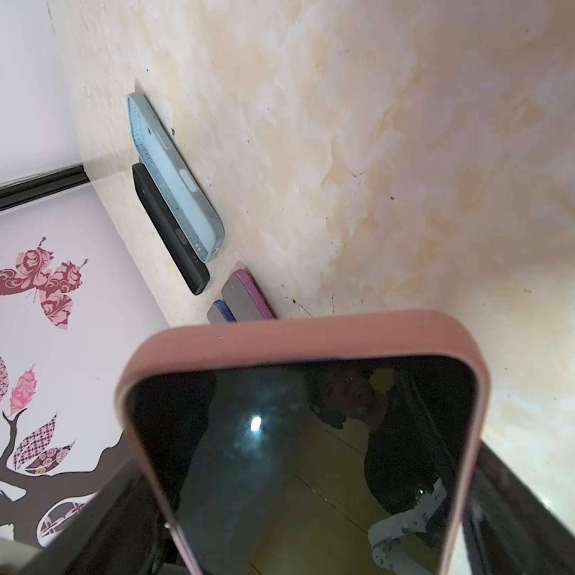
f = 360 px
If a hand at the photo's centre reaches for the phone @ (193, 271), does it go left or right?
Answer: left
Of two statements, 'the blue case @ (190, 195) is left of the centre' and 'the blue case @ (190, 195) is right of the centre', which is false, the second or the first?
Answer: the second
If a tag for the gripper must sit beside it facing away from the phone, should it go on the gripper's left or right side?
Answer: right
